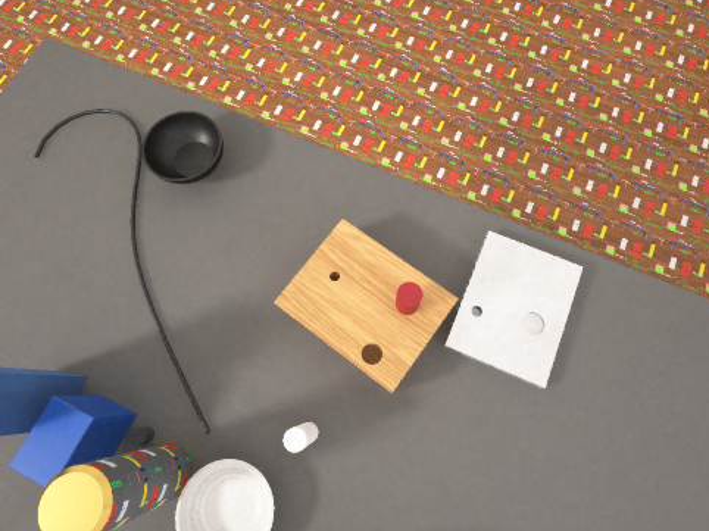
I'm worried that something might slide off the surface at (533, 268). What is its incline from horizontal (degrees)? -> 0 degrees
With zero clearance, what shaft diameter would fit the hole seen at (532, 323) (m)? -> 0.025 m
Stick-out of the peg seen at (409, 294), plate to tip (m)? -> 0.041 m
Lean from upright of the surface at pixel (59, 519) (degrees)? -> 90 degrees
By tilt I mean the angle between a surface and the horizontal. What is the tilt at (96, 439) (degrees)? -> 90 degrees
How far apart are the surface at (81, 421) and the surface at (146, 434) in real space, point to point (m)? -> 0.063 m
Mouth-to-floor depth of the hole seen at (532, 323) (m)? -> 0.007 m
